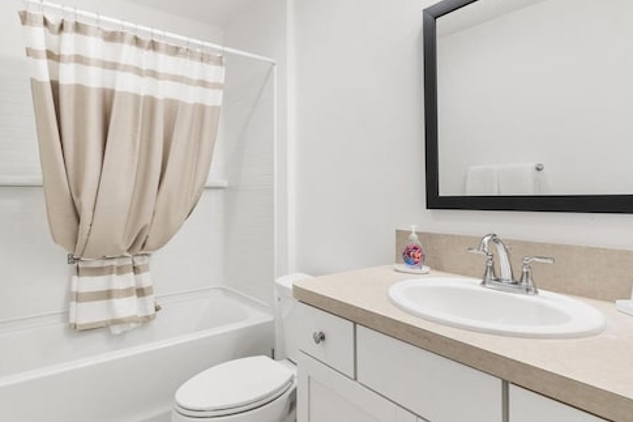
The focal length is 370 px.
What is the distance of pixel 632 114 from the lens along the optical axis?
951mm

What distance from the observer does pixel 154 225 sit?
2016 millimetres

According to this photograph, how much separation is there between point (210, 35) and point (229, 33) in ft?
0.48

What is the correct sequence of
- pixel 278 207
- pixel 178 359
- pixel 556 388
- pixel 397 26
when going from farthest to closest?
pixel 278 207, pixel 178 359, pixel 397 26, pixel 556 388

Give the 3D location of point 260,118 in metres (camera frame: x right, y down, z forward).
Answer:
(-0.37, -0.61, 2.43)

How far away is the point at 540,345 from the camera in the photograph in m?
0.71

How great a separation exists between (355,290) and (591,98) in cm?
84

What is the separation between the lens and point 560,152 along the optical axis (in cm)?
109

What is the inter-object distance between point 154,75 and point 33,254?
1.28 meters

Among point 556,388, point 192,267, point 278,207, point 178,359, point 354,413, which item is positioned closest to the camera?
point 556,388

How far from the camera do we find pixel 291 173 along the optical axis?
219 centimetres

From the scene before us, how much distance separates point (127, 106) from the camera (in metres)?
1.80

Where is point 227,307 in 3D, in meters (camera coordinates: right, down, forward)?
(-0.61, 0.66, 2.59)

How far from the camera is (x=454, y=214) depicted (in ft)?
4.50

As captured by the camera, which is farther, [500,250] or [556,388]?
[500,250]

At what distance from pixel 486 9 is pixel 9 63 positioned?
2491 millimetres

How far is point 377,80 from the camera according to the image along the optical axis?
163 centimetres

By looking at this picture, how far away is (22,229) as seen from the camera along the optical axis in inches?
84.7

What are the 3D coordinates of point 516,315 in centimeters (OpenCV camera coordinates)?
(54, 28, 102)

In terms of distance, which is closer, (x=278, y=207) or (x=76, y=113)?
(x=76, y=113)

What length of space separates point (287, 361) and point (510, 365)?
142 centimetres

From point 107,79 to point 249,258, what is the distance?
1.35 metres

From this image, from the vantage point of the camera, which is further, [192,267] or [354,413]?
[192,267]
